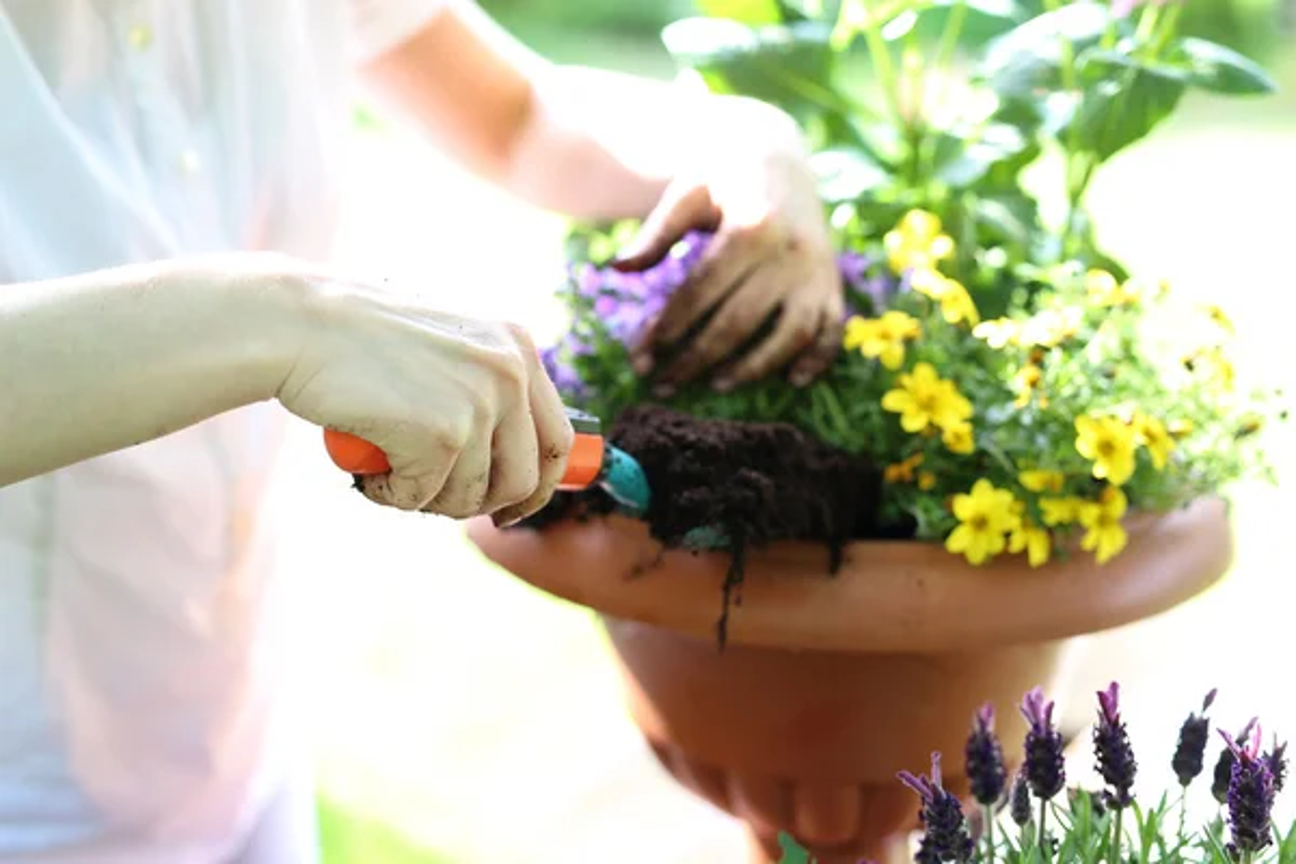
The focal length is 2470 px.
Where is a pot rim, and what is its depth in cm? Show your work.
Location: (871, 582)
Opposite edges: (476, 543), (1215, 582)
Size in pixels = √((1215 − 476)² + (582 − 543)²) = 740 px
Real size ≈ 37.0 cm
Depth = focal length × real size ÷ size in pixels = 2470 × 37.0 ÷ 740 = 123.5 cm
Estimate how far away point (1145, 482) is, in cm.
127.8
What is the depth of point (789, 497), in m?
1.214
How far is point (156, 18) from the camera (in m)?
1.235
